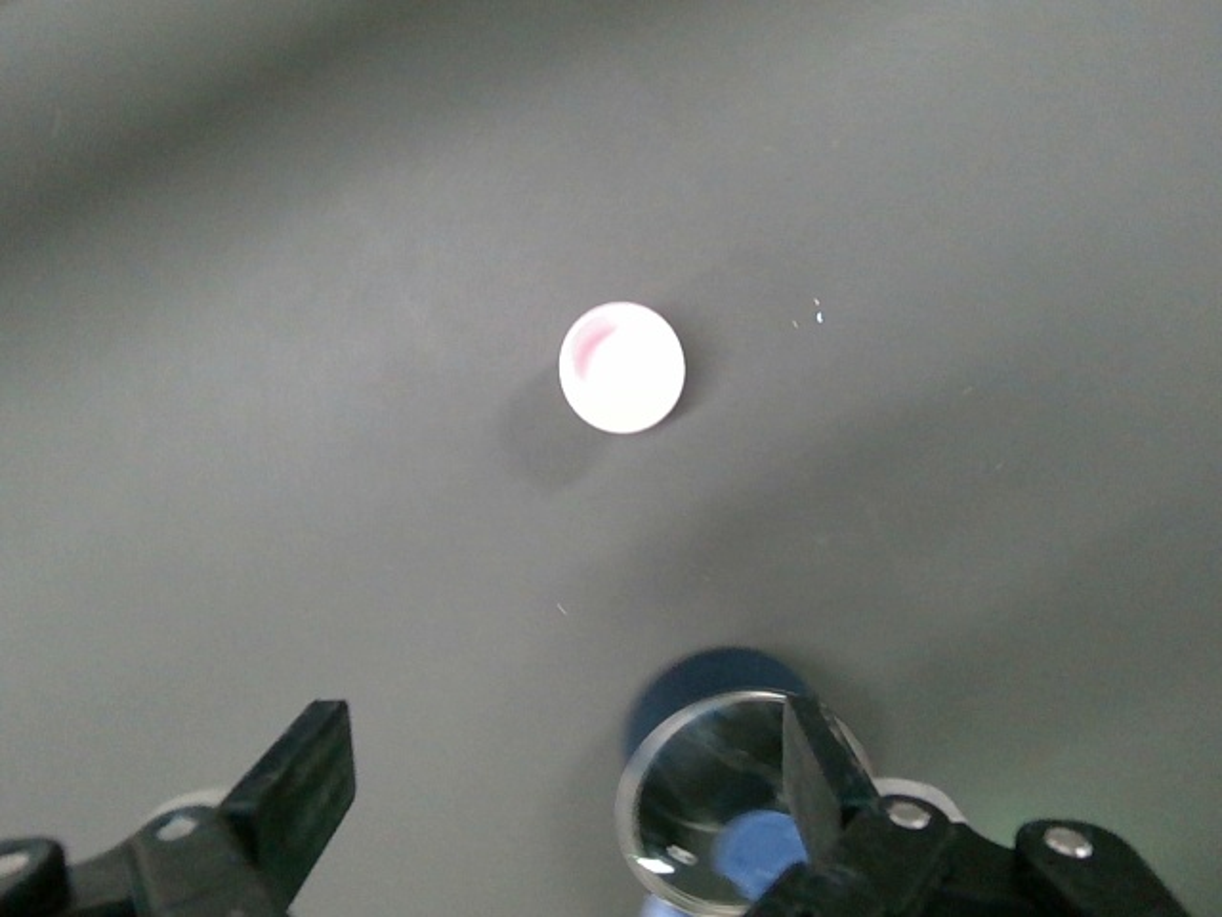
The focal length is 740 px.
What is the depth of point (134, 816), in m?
0.555
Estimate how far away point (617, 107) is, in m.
0.504
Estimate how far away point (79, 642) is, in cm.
53.2
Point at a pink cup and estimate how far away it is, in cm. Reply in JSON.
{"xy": [621, 367], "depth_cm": 49.4}
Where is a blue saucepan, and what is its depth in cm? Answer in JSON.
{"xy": [736, 803], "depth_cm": 49.5}
